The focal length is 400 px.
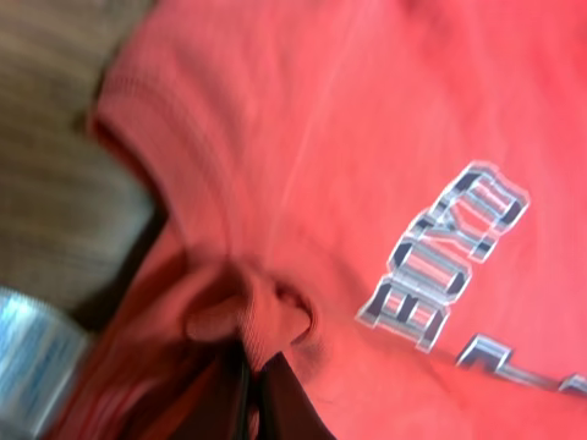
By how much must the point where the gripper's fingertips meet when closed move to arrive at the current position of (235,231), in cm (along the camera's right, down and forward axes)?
(-0.8, -3.0, 2.6)

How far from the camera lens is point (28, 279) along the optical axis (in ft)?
0.359

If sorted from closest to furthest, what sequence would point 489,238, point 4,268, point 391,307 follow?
point 4,268
point 391,307
point 489,238

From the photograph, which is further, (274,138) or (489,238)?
(489,238)

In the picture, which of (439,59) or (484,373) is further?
(484,373)

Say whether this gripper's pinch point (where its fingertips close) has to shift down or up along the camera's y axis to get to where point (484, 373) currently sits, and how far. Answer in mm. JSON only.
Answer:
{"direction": "down", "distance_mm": 37}

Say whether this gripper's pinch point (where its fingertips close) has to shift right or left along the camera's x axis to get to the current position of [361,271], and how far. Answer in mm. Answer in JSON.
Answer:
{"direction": "right", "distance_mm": 35}

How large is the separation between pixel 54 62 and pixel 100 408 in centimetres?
10.1

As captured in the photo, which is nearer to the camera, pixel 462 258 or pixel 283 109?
pixel 283 109

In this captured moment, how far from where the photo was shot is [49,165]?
111 millimetres

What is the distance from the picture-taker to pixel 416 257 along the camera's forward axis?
6.58 inches

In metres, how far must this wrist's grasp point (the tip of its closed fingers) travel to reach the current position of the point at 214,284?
0.028

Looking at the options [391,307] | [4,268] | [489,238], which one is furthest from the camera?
[489,238]

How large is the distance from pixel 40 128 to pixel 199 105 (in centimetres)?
4.7

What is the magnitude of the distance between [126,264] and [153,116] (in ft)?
0.155

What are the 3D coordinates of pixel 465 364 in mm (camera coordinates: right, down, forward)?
(76, 65, 185)

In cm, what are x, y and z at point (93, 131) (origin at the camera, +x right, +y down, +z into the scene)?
(-6.1, -2.7, 11.6)

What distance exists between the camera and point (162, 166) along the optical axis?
0.111 metres

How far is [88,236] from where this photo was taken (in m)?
0.116

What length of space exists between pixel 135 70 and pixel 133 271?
2.41 inches

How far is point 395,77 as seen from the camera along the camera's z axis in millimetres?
157

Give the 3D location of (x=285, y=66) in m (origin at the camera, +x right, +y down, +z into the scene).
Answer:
(-0.003, -0.048, 0.125)

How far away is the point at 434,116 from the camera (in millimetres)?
167

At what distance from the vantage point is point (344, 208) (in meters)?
0.149

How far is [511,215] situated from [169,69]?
162 mm

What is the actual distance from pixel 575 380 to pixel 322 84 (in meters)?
0.207

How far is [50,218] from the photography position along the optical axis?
111mm
